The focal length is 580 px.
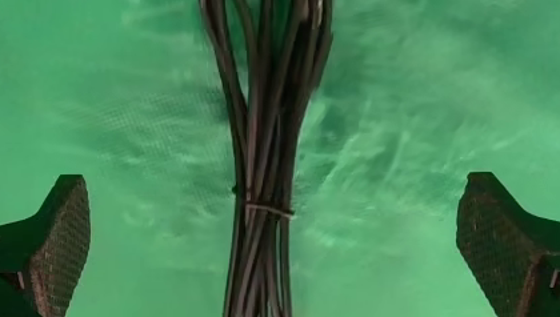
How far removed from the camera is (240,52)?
16.6 cm

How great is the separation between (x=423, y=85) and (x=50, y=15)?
0.110m

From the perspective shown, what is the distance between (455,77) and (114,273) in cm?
12.3

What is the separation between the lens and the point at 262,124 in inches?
6.61

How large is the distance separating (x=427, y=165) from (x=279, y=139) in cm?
5.1

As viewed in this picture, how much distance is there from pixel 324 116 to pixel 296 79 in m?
0.017

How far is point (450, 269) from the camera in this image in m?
0.203

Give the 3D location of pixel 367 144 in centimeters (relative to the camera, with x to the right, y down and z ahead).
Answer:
(2.7, -0.4, 18.3)

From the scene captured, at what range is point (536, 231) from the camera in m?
0.122

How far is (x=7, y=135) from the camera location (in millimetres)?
164

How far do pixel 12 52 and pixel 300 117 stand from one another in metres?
0.083

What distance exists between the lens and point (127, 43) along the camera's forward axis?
161 mm

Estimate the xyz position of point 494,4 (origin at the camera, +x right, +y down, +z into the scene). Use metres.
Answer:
(0.062, -0.045, 0.175)

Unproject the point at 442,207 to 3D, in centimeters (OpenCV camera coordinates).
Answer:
(5.3, 1.6, 19.5)

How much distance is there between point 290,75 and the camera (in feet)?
0.546

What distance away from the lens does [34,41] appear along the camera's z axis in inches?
6.17

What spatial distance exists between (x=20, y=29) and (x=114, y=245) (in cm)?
7.1

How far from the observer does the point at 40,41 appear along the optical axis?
15.7 centimetres
